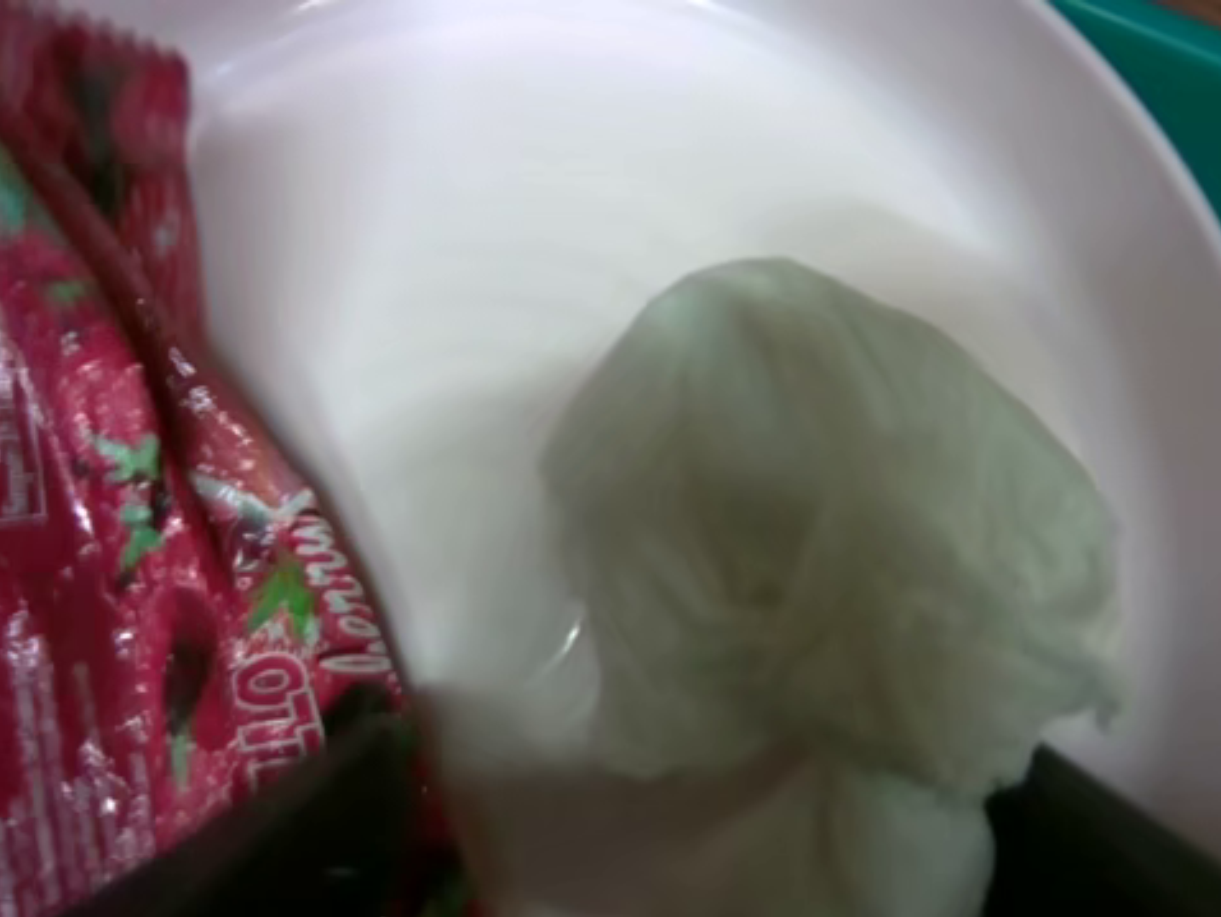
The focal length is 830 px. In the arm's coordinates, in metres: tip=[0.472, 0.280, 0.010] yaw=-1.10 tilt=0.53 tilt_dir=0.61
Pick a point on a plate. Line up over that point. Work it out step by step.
Plate: at (486, 162)
Going straight down, the gripper lands at: (678, 761)
Offset right in the picture ≈ -0.025 m
Offset up in the picture ≈ 0.074 m
Picture right, in the arm's axes = (cos(yaw), sin(yaw)) = (cos(-1.10), sin(-1.10)) = (0.454, -0.891)
Picture up, in the arm's axes = (-sin(yaw), cos(yaw)) = (0.891, 0.454)
Move = offset right · picture right + offset up · picture up = -0.025 · (0.454, -0.891) + 0.074 · (0.891, 0.454) = (0.055, 0.056) m
New position = tip + move = (0.472, 0.280) + (0.055, 0.056) = (0.527, 0.336) m
Length of the move = √(0.055² + 0.056²) = 0.078 m
Lined up to begin with (within 0.02 m)? 0.078 ≥ 0.02, so no
